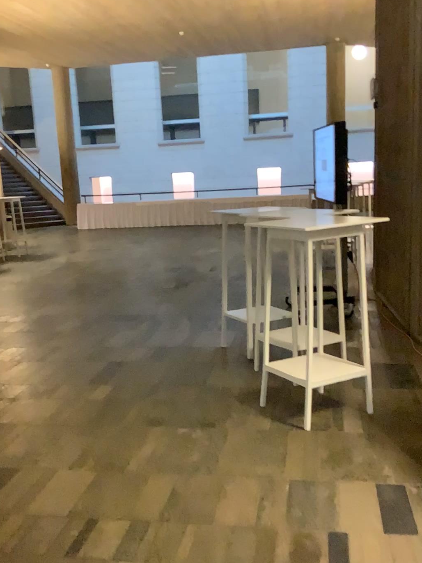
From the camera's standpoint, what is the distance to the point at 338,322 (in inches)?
180

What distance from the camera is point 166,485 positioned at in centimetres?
316

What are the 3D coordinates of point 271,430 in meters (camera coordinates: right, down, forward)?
(0.35, 0.87, 3.80)

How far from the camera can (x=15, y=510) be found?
296 centimetres

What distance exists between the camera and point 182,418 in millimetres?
4028

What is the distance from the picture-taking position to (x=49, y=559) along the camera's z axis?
101 inches

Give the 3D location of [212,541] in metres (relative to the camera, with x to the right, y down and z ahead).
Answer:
(0.01, 1.07, 2.67)

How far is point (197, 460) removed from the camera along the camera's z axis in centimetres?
343

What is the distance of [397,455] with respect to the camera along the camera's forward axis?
3406 millimetres

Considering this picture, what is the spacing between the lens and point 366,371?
397 cm

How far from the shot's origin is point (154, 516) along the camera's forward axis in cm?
288

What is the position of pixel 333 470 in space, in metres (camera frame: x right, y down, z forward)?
(0.61, 0.95, 3.27)
